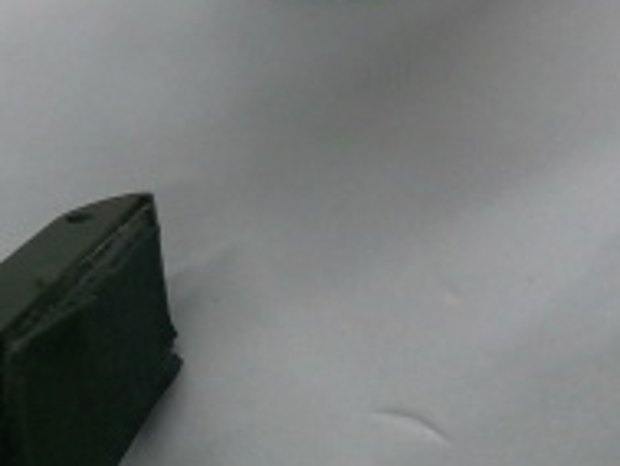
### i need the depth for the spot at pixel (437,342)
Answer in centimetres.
10 cm, roughly.

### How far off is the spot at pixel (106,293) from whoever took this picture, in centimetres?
8 cm, roughly.

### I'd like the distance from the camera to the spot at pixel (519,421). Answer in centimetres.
9 cm, roughly.

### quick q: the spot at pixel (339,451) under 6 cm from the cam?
No

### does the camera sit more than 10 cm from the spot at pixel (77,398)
No

